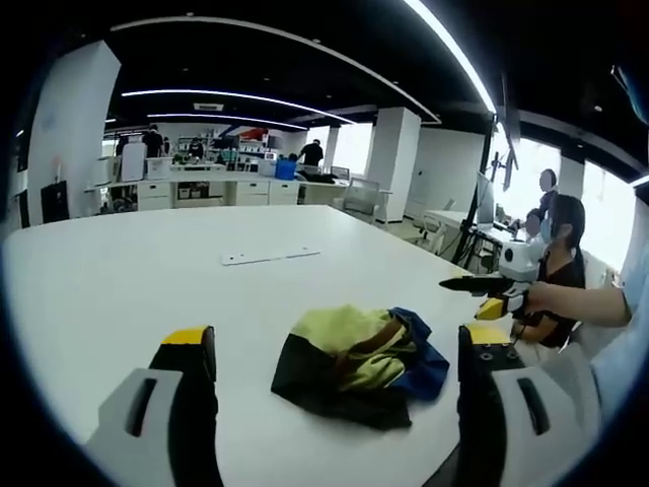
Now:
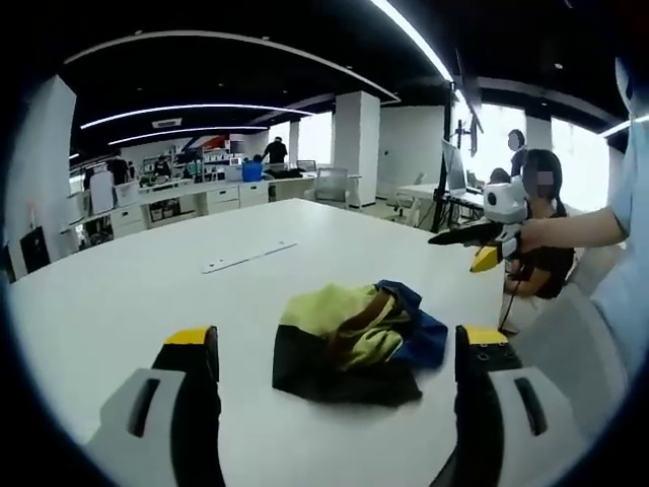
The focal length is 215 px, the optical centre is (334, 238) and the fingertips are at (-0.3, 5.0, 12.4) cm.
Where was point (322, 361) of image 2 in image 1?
[326, 377]
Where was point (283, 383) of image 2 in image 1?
[283, 389]
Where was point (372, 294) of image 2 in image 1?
[385, 320]
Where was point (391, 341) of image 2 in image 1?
[394, 369]
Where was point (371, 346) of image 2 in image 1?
[374, 371]
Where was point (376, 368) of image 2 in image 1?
[375, 393]
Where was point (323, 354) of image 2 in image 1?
[330, 372]
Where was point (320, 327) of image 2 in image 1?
[331, 345]
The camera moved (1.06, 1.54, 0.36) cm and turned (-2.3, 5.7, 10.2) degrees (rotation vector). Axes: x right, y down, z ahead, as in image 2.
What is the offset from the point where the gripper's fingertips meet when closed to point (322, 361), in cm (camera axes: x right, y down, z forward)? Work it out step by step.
Match in image 1: (326, 377)
Lens distortion: too large to triangulate
Depth ~ 21.3 cm
Right of the camera ~ -1.4 cm
Down from the camera ~ 13.9 cm
Offset = (right, down, depth) - fingertips = (-1.4, 13.9, 21.3) - (-0.3, 5.0, 12.4) = (-1.1, 8.9, 8.9) cm
Between the fingers? no
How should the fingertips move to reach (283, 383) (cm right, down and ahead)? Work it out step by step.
Match in image 1: (283, 389)
Lens distortion: too large to triangulate
Depth ~ 20.9 cm
Right of the camera ~ -6.1 cm
Down from the camera ~ 17.4 cm
Offset = (right, down, depth) - fingertips = (-6.1, 17.4, 20.9) - (-0.3, 5.0, 12.4) = (-5.8, 12.4, 8.5) cm
Between the fingers? no
